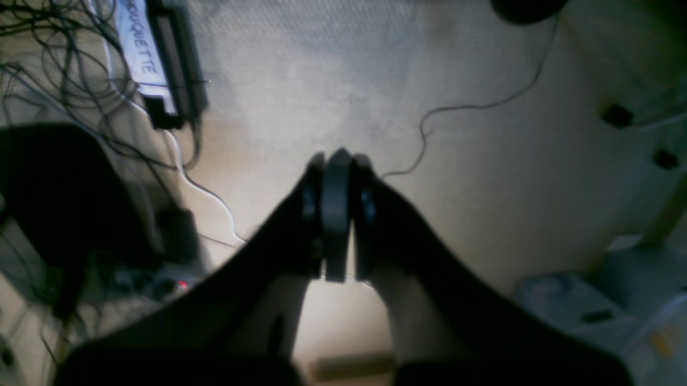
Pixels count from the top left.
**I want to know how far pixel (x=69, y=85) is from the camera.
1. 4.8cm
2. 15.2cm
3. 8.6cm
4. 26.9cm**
4

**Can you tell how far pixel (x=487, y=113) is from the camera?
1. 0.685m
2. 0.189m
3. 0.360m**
3

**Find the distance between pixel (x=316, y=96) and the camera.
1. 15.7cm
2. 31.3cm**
2

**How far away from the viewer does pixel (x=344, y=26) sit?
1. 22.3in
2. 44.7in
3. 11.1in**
3

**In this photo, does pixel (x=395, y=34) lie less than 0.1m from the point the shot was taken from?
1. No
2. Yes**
1

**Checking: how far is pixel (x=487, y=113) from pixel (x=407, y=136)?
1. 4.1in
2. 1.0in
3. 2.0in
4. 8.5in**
1

